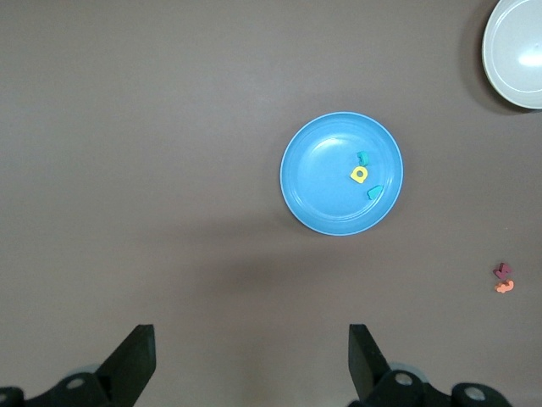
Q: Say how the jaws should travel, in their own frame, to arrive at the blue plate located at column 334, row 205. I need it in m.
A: Right by 0.110 m, up by 0.031 m, forward by 0.388 m.
